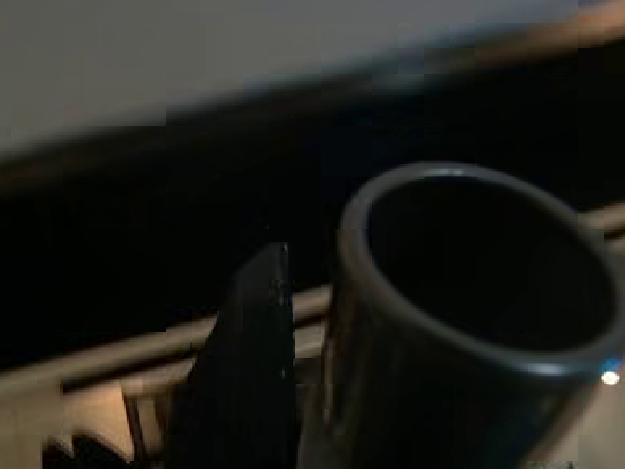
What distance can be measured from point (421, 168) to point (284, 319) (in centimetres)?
3.3

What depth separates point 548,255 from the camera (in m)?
0.068

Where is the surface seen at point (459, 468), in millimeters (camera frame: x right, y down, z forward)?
(13, 21, 59)

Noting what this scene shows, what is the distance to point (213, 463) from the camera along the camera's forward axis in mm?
76

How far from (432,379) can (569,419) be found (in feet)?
0.047

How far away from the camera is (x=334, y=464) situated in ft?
0.217

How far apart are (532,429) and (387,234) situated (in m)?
0.023

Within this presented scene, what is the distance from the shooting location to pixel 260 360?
0.083 metres

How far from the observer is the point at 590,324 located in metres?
0.063

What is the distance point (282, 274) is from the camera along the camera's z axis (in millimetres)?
99

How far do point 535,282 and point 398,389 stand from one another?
2.3 centimetres

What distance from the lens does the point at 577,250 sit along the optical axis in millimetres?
66

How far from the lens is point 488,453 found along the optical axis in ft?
0.188

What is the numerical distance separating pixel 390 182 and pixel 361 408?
2.2cm

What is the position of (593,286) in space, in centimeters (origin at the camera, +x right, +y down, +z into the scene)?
(2.7, 0.5, 6.4)

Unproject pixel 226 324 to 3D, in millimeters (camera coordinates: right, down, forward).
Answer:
(-12, 12, 90)

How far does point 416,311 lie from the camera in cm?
5.3
